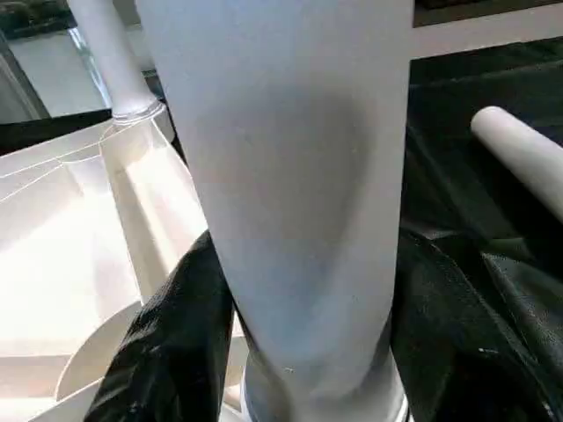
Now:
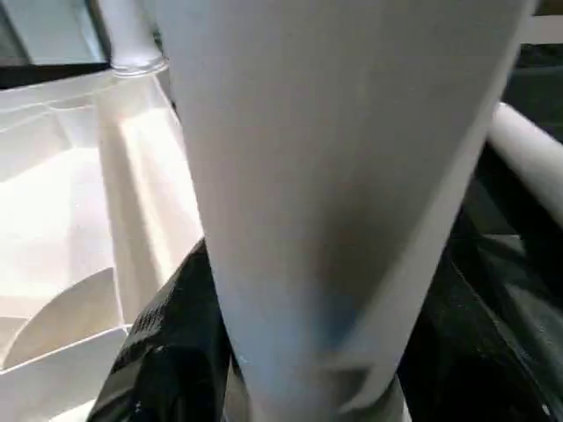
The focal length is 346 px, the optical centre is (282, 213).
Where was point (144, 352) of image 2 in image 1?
on the gripper
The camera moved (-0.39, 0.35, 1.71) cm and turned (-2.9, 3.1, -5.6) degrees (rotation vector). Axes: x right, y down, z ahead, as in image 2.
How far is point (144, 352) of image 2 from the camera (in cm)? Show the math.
Match in image 1: it moves with the camera, so can't triangulate
Depth by eye ≈ 6.3 cm
